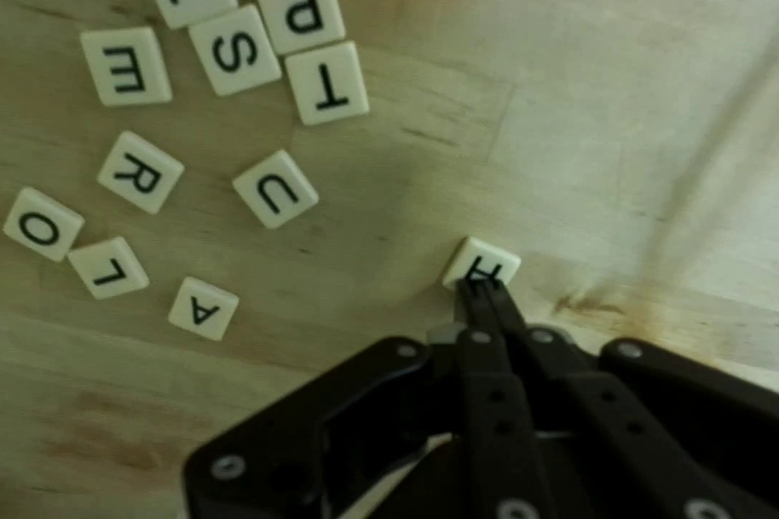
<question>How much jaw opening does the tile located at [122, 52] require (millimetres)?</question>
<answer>19mm.</answer>
